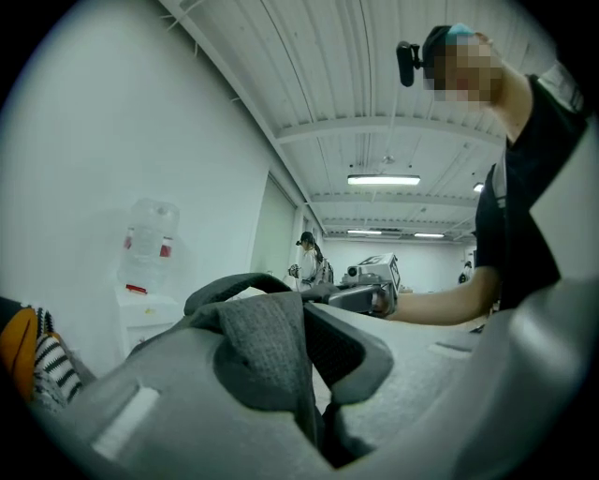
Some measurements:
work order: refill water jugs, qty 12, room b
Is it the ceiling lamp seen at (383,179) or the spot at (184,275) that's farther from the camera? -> The ceiling lamp seen at (383,179).
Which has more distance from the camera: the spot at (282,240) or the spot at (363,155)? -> It's the spot at (282,240).
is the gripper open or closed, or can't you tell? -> it's hard to tell from this view whether the gripper is open or closed.
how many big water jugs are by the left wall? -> there's one water jug by the left wall.
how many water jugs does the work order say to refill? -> 12 jugs
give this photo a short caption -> person in a cap working in a white room
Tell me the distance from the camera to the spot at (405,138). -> It's 4.7 ft away.
